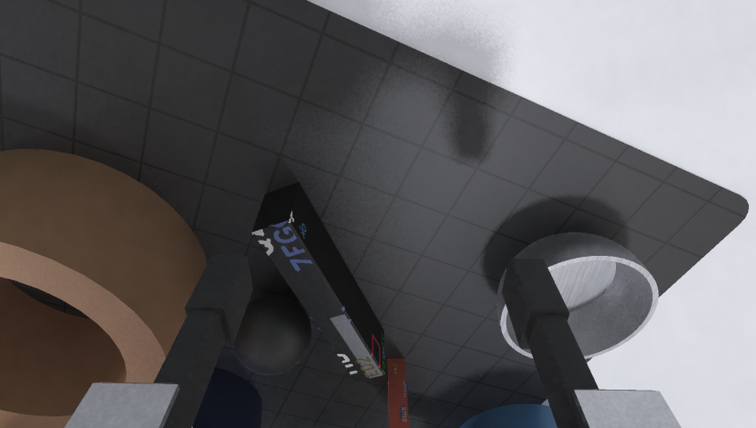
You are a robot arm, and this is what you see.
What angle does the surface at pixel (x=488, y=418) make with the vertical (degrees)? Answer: Approximately 9°
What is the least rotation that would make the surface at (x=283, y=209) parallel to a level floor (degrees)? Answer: Approximately 90°
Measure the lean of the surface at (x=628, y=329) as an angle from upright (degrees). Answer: Approximately 3°
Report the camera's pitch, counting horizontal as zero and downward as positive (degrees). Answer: Approximately 55°
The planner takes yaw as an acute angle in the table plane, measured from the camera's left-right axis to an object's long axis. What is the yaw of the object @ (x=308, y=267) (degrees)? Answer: Approximately 69°
